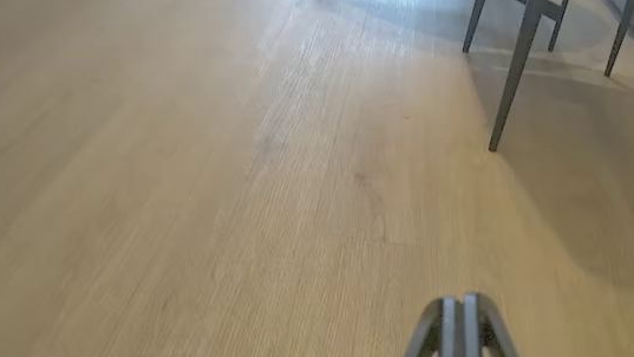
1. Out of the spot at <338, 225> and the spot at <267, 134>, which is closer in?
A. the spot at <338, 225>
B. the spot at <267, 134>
A.
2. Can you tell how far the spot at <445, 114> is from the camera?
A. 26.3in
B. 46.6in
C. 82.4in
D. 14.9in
B.
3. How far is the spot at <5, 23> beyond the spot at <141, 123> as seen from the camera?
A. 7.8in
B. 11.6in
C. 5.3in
B.
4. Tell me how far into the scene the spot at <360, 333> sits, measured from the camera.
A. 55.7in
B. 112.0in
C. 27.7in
C.
